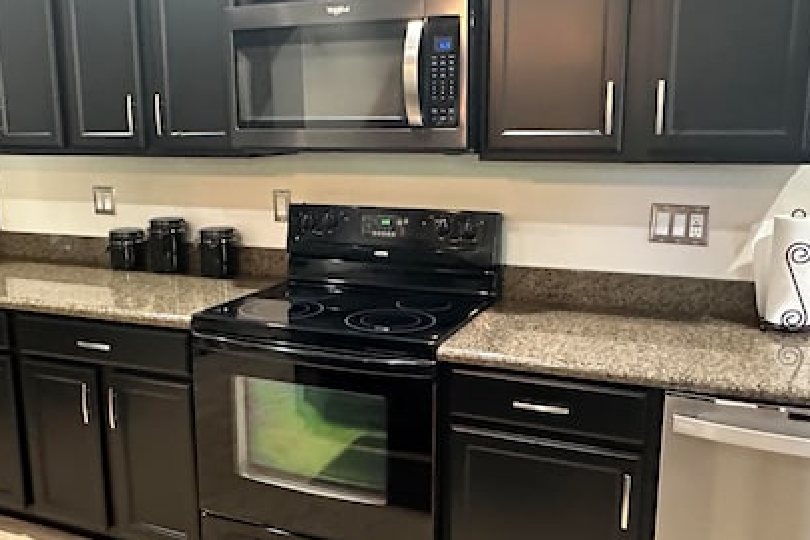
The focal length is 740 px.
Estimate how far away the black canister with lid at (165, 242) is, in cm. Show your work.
Endpoints: (167, 216), (167, 273)
Physical span ~ 23.1 cm
Span in the image = 273 - 216 = 57 px
Depth = focal length * physical span / span in the image = 740 * 23.1 / 57 = 299.9 cm
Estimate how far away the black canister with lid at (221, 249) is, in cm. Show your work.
Endpoints: (218, 226), (218, 278)
Physical span ~ 20.6 cm
Span in the image = 278 - 226 = 52 px
Depth = focal length * physical span / span in the image = 740 * 20.6 / 52 = 293.2 cm
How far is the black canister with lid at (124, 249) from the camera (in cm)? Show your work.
Endpoints: (126, 227), (126, 270)
Physical span ~ 18.0 cm
Span in the image = 270 - 227 = 43 px
Depth = focal length * physical span / span in the image = 740 * 18.0 / 43 = 309.8 cm
